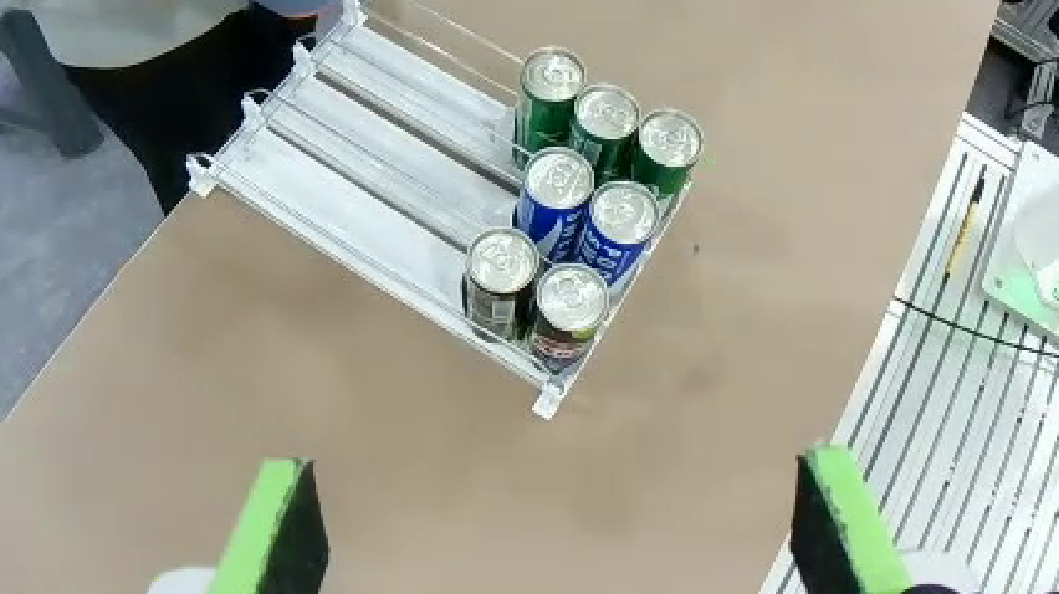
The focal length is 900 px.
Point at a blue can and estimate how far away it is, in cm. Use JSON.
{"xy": [560, 182], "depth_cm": 64.7}
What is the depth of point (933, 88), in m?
0.93
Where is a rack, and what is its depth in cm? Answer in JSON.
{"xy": [376, 152], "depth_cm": 79.5}
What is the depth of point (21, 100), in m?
1.71
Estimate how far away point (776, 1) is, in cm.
95.2
